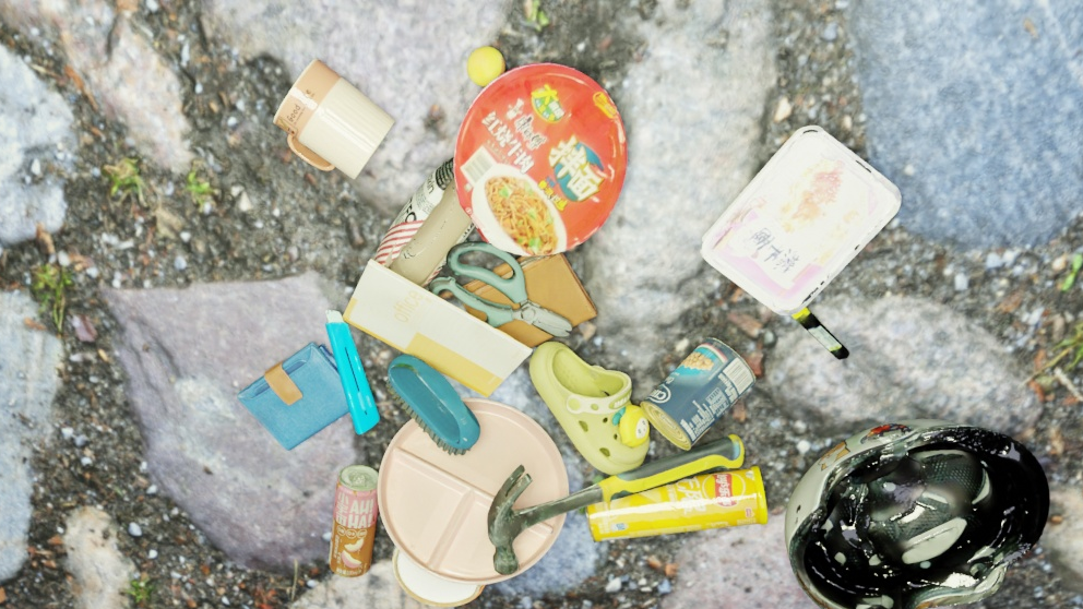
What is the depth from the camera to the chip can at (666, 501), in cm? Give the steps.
Edges: (587, 515), (766, 494)
Real span across the line of sight ≈ 22.1 cm
Span in the image = √((766 - 587)² + (515 - 494)²) = 180 px
Focal length ≈ 1000 px
Depth = focal length · real span / span in the image = 1000 · 22.1 / 180 = 122.8 cm
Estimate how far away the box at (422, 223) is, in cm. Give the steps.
Edges: (454, 160), (375, 262)
Real span across the line of sight ≈ 14.5 cm
Span in the image = √((454 - 375)² + (262 - 160)²) = 129 px
Depth = focal length · real span / span in the image = 1000 · 14.5 / 129 = 112.4 cm
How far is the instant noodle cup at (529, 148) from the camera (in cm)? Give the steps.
Edges: (540, 63), (540, 256)
Real span across the line of sight ≈ 20.2 cm
Span in the image = 256 - 63 = 193 px
Depth = focal length · real span / span in the image = 1000 · 20.2 / 193 = 104.7 cm
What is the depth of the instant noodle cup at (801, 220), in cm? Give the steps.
Edges: (860, 156), (742, 289)
Real span across the line of sight ≈ 18.8 cm
Span in the image = √((860 - 742)² + (289 - 156)²) = 178 px
Depth = focal length · real span / span in the image = 1000 · 18.8 / 178 = 105.6 cm
